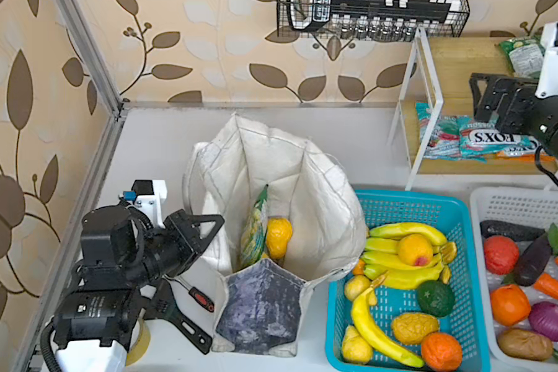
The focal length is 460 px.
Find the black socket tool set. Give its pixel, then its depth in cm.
(374, 12), 84.8 cm
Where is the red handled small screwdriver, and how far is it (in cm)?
(195, 294), 89.2 cm
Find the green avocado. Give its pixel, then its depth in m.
(436, 297), 0.831 m
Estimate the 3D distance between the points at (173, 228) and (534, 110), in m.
0.493
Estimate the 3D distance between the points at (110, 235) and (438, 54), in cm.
63.7
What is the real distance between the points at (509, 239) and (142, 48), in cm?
94.1
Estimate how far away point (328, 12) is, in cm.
86.3
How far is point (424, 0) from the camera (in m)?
0.835
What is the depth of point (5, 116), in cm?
84.1
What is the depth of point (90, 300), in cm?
52.6
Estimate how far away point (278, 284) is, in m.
0.696
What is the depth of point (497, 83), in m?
0.554
